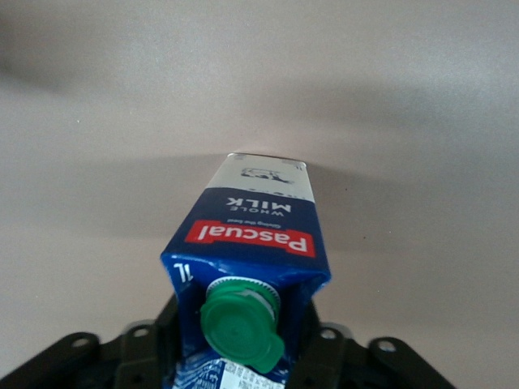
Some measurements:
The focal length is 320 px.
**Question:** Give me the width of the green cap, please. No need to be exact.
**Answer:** The green cap: about 0.03m.

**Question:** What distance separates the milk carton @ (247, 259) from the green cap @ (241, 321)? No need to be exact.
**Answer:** About 0.02m, straight-line.

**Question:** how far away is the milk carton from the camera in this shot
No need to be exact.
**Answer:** Close to 0.12m.

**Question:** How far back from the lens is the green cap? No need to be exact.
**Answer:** The green cap sits about 0.12m away.

